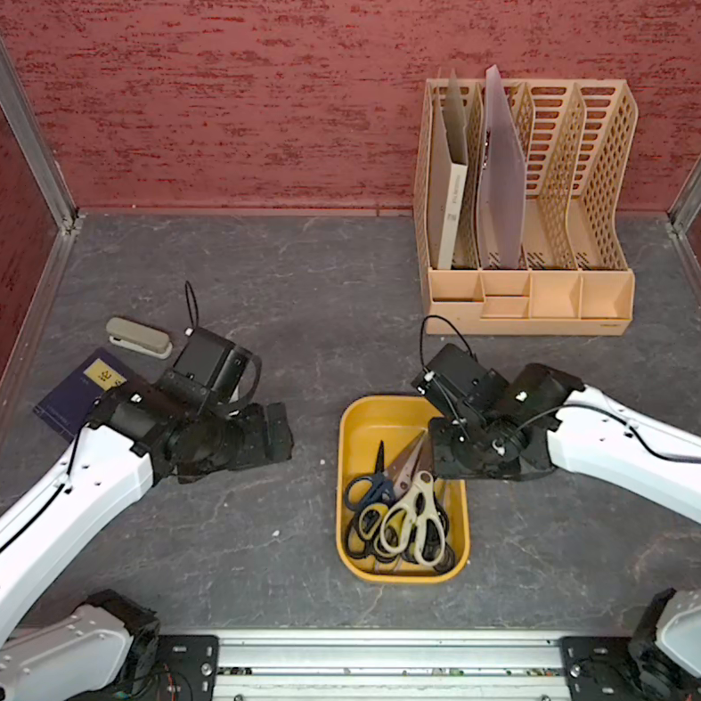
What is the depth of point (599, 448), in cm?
52.3
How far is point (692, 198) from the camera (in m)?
1.224
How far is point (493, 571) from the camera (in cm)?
83.3
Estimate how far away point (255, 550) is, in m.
0.845
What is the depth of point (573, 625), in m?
0.795
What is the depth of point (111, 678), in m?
0.631
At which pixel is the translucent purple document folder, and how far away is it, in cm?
(502, 232), 119.1 cm
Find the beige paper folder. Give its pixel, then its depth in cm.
(449, 158), 87.7 cm
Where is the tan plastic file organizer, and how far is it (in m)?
(528, 191), 1.237 m
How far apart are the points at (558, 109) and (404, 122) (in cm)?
25.7
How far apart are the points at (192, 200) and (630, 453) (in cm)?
95.8
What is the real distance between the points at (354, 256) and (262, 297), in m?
0.188
